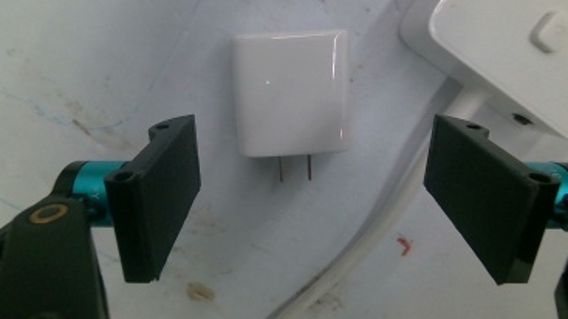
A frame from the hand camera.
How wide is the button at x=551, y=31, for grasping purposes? 13 mm
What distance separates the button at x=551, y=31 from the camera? 123 mm
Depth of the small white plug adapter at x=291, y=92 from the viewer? 143 mm
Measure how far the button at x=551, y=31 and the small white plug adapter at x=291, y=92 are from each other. 99 mm
